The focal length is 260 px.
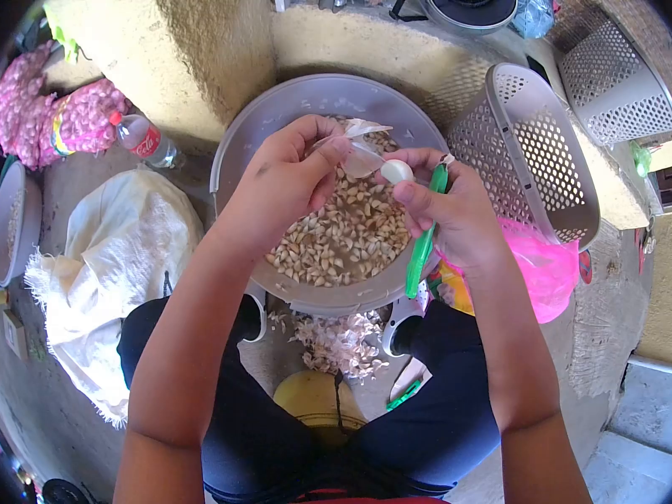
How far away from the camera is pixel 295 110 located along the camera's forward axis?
60.5 centimetres

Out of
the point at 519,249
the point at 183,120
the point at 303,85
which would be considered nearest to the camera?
the point at 519,249

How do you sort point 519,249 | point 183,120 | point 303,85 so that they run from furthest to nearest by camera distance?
point 303,85 → point 183,120 → point 519,249

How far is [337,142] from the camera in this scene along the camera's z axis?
176 mm

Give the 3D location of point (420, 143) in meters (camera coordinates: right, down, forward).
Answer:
(0.216, -0.282, 0.605)

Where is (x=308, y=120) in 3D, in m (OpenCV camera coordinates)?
(-0.021, -0.097, 0.174)

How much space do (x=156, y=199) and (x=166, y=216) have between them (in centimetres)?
4.0

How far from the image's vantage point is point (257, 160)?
16.3cm

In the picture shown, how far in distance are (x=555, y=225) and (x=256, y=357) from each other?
924 mm

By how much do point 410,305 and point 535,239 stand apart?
0.362 metres

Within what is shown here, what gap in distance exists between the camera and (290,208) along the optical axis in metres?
0.163

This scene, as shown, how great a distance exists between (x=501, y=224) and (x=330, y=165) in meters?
0.485

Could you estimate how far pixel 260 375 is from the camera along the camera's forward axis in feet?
2.165

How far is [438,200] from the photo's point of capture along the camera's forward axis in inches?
6.65

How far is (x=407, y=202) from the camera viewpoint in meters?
0.169

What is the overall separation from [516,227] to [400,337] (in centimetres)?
39.6

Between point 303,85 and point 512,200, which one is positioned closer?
point 512,200

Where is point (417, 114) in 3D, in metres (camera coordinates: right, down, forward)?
(0.197, -0.338, 0.550)

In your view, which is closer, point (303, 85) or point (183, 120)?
point (183, 120)

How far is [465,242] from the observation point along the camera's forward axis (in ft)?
0.576

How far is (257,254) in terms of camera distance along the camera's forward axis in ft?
0.585

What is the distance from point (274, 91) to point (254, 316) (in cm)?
53.5
